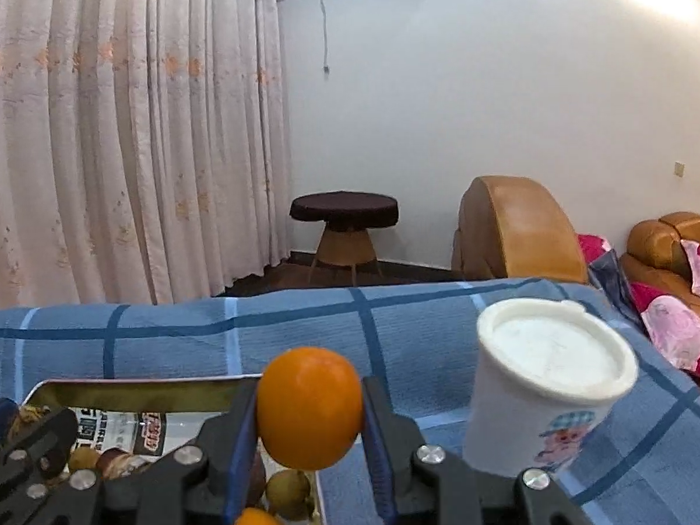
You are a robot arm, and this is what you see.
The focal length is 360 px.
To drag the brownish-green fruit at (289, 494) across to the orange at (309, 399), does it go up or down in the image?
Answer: up
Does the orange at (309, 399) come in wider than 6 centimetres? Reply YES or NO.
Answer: NO
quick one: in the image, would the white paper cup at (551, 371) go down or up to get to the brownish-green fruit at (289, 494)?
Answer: down
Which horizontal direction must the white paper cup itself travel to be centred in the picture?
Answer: left
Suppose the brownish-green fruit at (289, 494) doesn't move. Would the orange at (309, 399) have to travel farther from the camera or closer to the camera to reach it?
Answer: farther
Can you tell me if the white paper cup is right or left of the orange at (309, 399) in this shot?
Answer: right
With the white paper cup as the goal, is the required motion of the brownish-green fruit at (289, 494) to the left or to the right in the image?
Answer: right
